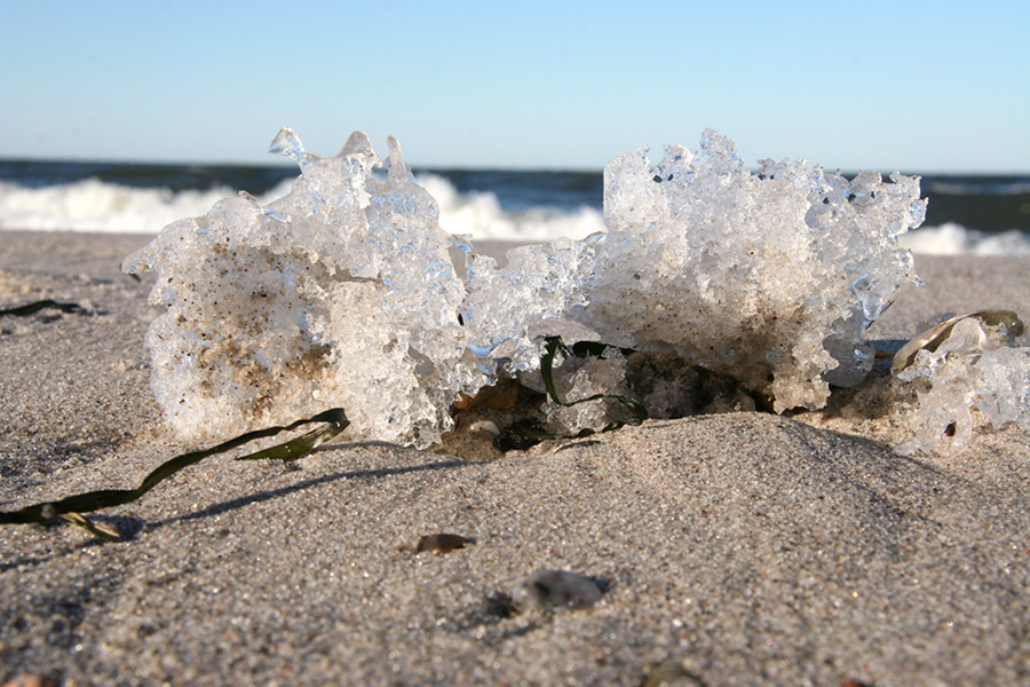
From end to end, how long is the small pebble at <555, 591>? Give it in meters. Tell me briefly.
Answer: Taking its longest dimension, the small pebble at <555, 591> measures about 0.018 m.
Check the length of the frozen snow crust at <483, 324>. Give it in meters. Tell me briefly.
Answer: Along its longest axis, the frozen snow crust at <483, 324> measures 0.218 m.
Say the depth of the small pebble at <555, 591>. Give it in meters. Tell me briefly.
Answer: The distance between the lens and the small pebble at <555, 591> is 0.221 m.
